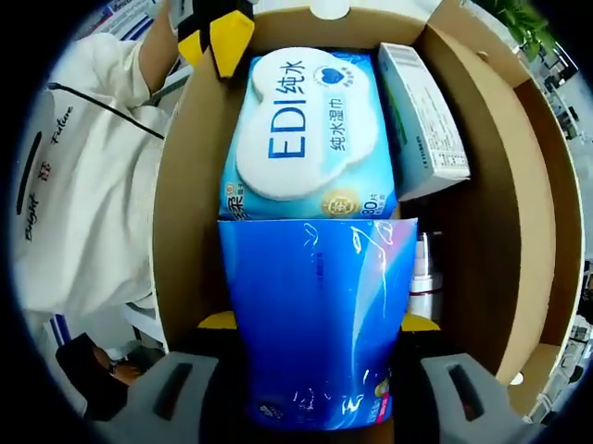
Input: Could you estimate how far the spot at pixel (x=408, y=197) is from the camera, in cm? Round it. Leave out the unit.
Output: 13
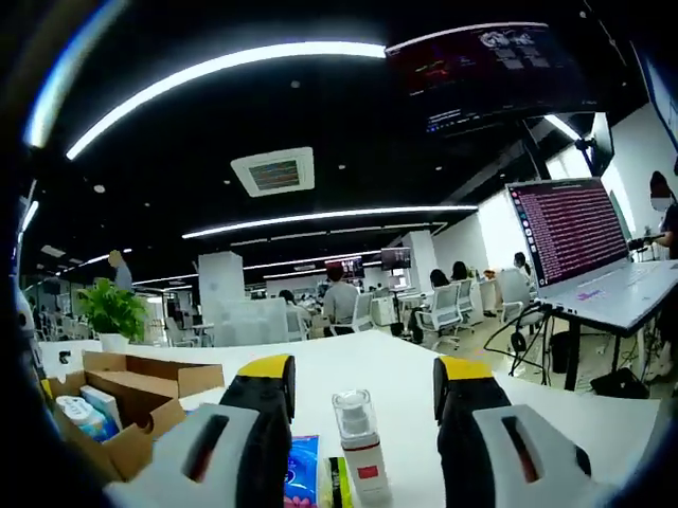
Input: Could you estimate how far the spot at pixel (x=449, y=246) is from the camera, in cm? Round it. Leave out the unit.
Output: 520
